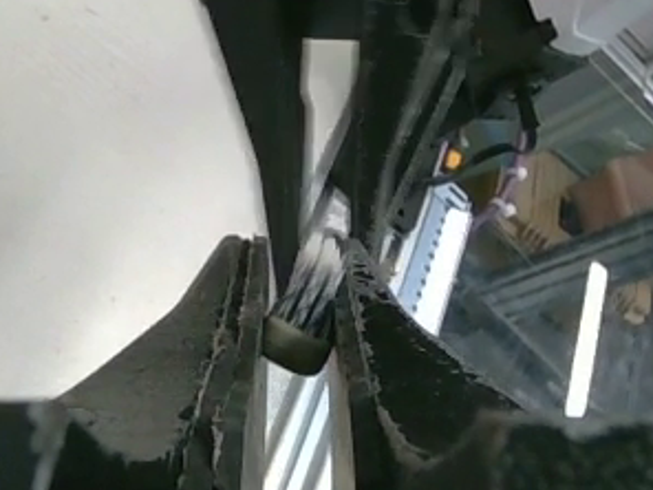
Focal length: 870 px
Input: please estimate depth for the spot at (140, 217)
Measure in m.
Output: The camera is 0.462 m from the spot at (140, 217).
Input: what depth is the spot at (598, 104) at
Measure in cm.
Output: Approximately 89.1 cm.
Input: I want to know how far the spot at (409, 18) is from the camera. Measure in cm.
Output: The spot at (409, 18) sits about 18.0 cm away.
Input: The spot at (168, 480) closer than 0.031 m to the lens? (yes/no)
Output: no
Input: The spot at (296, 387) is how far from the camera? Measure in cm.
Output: Looks like 49.6 cm.
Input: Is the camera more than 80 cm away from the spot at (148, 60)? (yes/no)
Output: no
